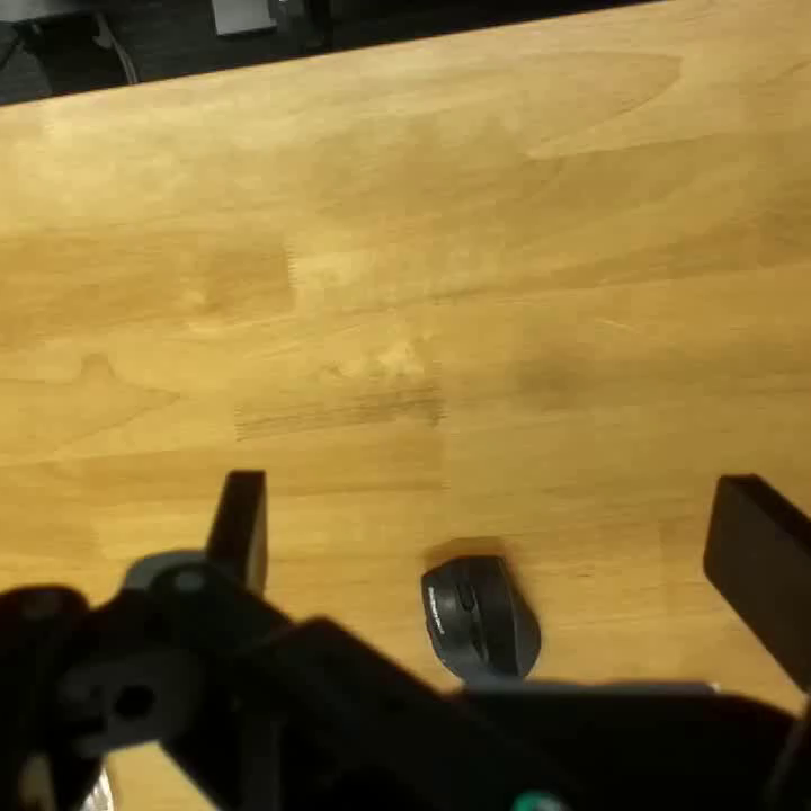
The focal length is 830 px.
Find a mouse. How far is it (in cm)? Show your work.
Location: (482, 623)
Edge pixels: (426, 626), (533, 612)
Apparent span = √((533 − 426)² + (626 − 612)²) = 108 px
True span ≈ 7.1 cm
Distance = focal length × true span / apparent span = 830 × 7.1 / 108 = 54.6 cm
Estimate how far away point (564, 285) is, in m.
0.488
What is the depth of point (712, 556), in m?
0.161
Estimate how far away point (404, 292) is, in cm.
50.0
